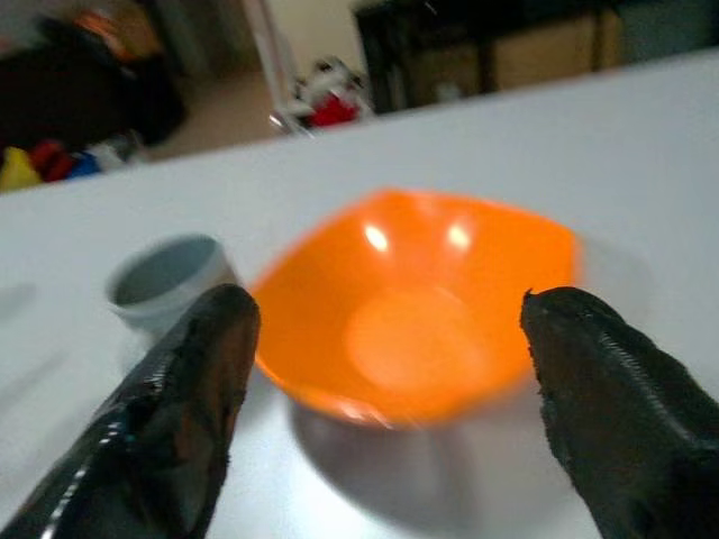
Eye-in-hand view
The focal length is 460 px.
depth check: the point at (403, 476) vs the point at (694, 392), which is farther
A. the point at (403, 476)
B. the point at (694, 392)
A
Is the point at (253, 313) more remote from the camera than the point at (199, 254)?
A. No
B. Yes
A
Can you measure the point at (420, 384) to the point at (292, 427)?
A. 3.9 cm
B. 39.3 cm
C. 8.4 cm
D. 18.2 cm
C
So how far away from us is the point at (415, 254) in this picture?
A. 61.4 cm
B. 35.6 cm
C. 105.9 cm
D. 182.7 cm
B
Less than 20 cm from the camera: is that where the point at (420, 384) is?
A. Yes
B. No
B
